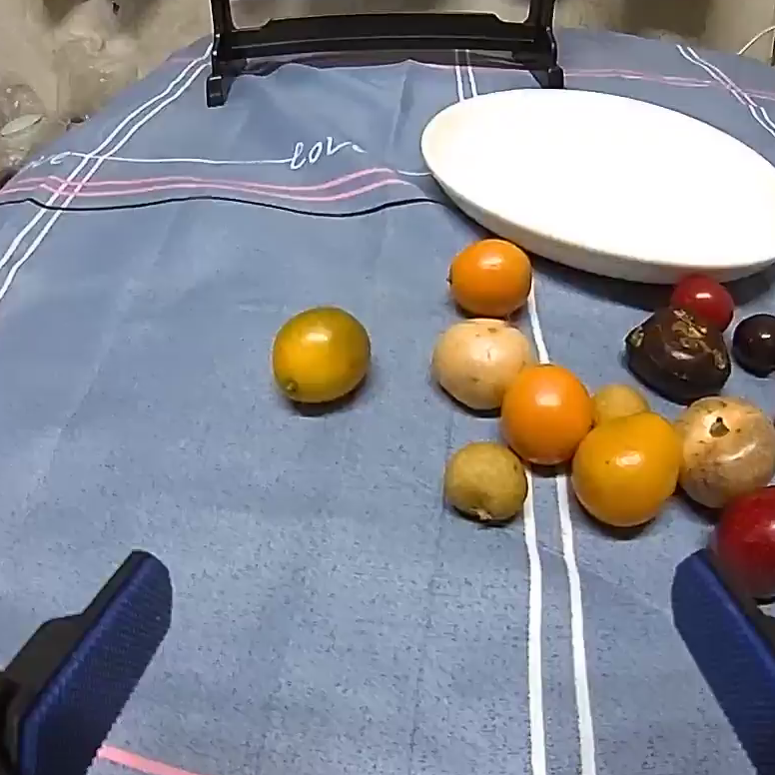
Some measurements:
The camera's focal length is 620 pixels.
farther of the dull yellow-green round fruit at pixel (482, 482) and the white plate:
The white plate.
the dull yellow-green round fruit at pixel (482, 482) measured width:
3 cm.
